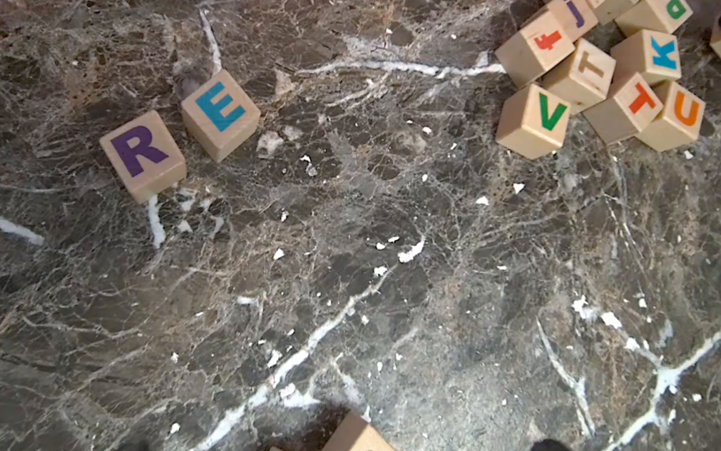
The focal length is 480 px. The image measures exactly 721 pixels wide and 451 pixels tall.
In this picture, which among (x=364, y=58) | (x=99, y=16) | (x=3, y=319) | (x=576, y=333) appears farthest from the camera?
(x=576, y=333)

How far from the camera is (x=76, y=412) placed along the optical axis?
225mm

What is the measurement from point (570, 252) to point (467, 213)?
76 millimetres

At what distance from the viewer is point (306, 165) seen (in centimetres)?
27.6

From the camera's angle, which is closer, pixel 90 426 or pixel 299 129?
pixel 90 426

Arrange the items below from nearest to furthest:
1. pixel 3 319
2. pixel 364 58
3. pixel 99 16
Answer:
1. pixel 3 319
2. pixel 99 16
3. pixel 364 58

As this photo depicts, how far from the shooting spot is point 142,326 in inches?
9.40

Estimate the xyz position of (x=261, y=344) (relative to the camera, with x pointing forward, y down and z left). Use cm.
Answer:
(25.6, 5.8, 5.3)

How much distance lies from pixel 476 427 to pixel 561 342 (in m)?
0.076

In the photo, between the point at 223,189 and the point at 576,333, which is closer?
the point at 223,189

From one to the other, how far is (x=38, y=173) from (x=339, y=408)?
0.633 ft

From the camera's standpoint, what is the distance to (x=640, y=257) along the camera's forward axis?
0.342 meters

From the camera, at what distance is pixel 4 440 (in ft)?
0.706

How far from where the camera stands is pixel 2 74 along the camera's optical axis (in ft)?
0.758

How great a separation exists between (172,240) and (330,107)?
0.379 feet

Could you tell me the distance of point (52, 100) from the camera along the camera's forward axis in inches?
9.34

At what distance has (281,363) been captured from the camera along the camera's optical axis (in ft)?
0.846

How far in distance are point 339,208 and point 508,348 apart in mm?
130

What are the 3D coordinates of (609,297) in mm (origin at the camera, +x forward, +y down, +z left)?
(329, 43, -162)

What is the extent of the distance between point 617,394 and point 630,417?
1.6 cm

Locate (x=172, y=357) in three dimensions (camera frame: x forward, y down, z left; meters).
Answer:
(0.241, 0.061, 0.096)

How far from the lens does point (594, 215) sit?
33.4 centimetres

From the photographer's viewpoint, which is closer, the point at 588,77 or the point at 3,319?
the point at 3,319
